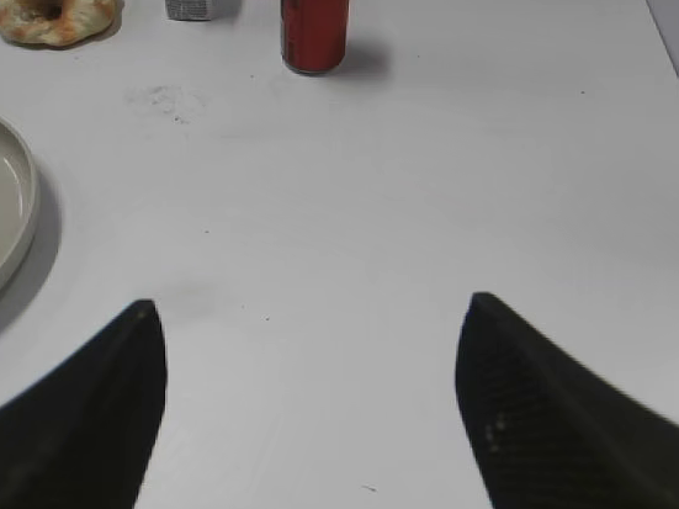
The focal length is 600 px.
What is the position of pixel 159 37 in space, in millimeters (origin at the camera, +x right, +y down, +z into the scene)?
(-149, -180, 490)

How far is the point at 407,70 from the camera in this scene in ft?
1.525

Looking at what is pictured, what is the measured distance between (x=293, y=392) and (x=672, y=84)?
1.175 ft

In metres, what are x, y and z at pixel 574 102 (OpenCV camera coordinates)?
(0.170, -0.110, 0.440)

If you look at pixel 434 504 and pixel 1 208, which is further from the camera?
pixel 1 208

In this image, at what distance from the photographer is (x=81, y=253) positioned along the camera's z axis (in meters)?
0.375

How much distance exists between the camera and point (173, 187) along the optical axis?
403 millimetres

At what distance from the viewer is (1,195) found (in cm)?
38.8

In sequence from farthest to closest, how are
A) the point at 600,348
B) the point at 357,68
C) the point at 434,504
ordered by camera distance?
the point at 357,68 → the point at 600,348 → the point at 434,504

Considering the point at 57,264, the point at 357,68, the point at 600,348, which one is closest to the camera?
the point at 600,348

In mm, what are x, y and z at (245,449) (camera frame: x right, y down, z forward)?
(-47, 98, 311)

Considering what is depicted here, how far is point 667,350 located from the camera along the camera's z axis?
32.8 centimetres

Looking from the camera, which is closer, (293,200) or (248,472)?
(248,472)

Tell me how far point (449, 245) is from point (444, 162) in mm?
70

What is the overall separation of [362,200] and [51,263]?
19.8 cm

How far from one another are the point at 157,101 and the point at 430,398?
0.295m

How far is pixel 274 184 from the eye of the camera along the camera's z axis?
0.401 metres

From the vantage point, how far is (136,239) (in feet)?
1.246

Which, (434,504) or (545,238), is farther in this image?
(545,238)

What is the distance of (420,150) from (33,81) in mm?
306

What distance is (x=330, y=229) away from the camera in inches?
14.95

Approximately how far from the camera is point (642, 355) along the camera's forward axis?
327mm

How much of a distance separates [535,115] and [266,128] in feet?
0.632
